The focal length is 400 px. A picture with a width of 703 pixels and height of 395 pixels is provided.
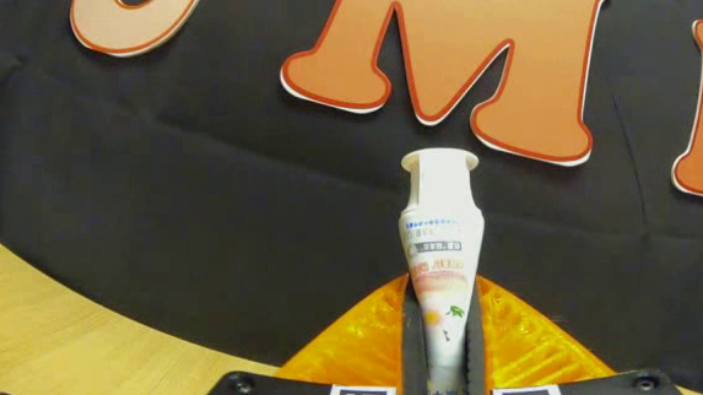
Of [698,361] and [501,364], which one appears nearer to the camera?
[501,364]

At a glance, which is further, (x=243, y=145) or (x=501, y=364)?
(x=243, y=145)

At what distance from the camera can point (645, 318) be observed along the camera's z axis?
0.474 metres

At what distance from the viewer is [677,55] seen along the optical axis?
39.3 cm

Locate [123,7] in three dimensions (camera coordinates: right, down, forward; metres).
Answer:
(-0.337, -0.259, 0.419)

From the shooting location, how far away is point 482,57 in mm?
406

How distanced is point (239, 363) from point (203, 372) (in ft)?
0.187

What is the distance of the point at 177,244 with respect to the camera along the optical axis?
45.8 cm

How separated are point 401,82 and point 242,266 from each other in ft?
1.025

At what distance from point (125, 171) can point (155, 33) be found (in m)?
0.197

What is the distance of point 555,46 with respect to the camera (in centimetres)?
39.8

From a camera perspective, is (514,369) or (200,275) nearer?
(514,369)

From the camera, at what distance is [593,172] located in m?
0.432

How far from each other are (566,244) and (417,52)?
1.098ft

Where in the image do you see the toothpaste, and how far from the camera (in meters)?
(439, 241), 0.134 meters

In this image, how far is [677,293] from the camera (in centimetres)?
46.4

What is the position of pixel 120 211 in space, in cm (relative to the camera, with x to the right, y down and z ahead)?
(-30.2, 3.9, 45.0)

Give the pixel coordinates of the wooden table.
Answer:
(64, 351)

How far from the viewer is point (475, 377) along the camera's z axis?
8.9 cm
